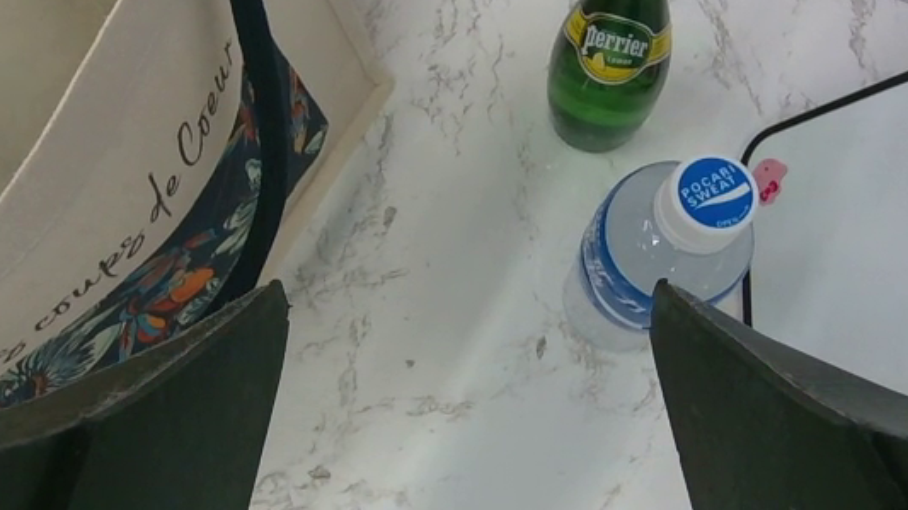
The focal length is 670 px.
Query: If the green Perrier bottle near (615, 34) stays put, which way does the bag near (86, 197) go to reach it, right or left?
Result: right
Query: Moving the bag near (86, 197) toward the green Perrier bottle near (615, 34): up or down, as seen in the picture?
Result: up
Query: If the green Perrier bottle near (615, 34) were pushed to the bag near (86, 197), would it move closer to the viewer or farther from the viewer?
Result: closer
